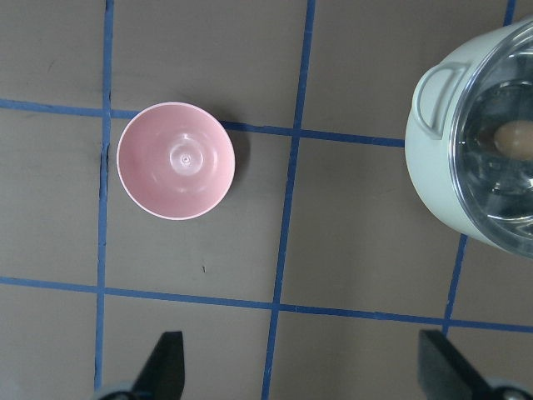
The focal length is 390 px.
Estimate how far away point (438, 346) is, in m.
0.130
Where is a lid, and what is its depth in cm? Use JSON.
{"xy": [491, 150], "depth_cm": 44.4}
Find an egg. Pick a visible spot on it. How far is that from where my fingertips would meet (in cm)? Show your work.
Where the fingertips would meet: at (298, 339), depth ~ 16.0 cm
Egg: at (513, 137), depth ~ 42.6 cm
Ahead = object depth - fingertip depth = 42.6 - 16.0 = 26.6 cm
Right of the fingertips ~ 25.8 cm
Down from the fingertips ~ -12.7 cm
Total distance = sqrt(ahead**2 + right**2 + down**2) = sqrt(26.6**2 + 25.8**2 + (-12.7)**2) = 39.2 cm
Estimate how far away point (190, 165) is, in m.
0.486
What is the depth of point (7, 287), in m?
0.524
